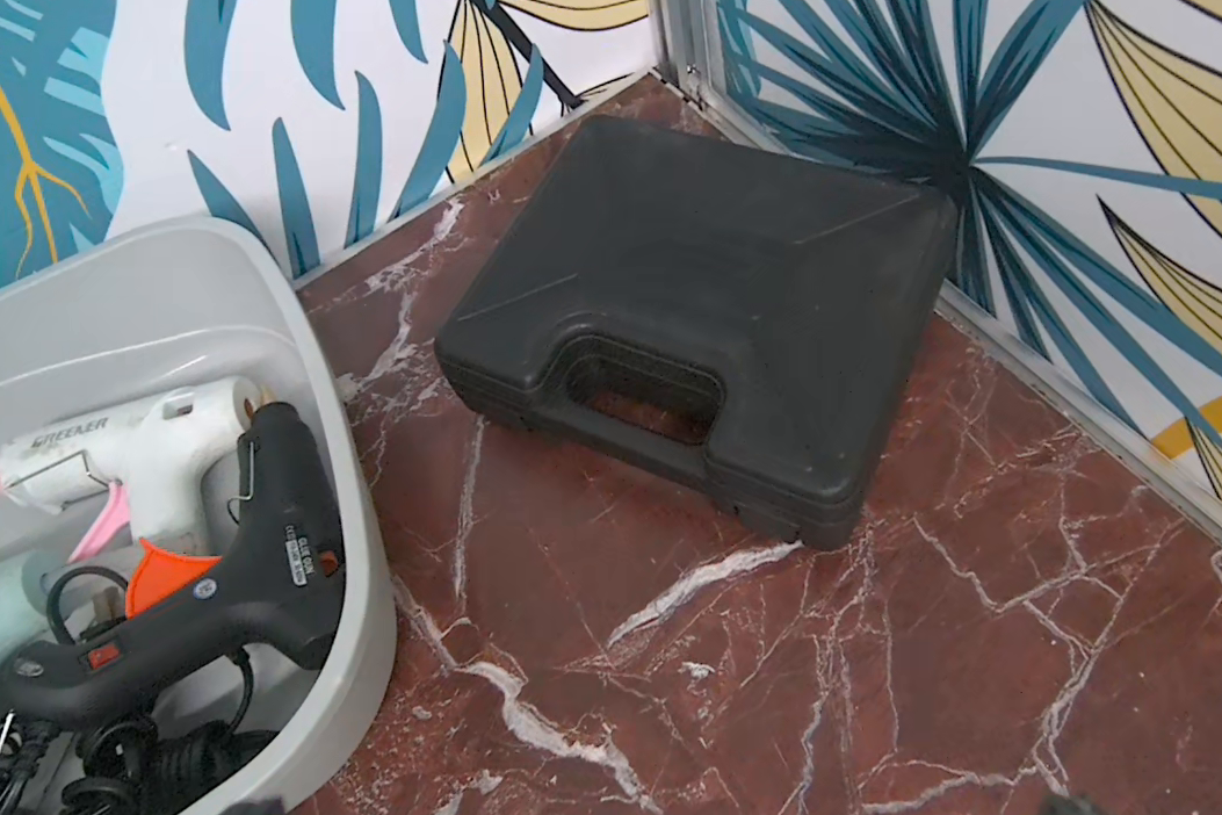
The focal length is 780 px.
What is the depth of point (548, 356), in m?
0.399
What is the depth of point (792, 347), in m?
0.376
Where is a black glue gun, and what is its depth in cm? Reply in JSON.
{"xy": [267, 596], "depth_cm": 37.3}
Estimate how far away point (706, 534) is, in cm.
40.4
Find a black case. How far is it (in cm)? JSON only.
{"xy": [715, 281], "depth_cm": 40.3}
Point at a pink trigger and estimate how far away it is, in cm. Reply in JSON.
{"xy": [111, 518], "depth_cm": 43.4}
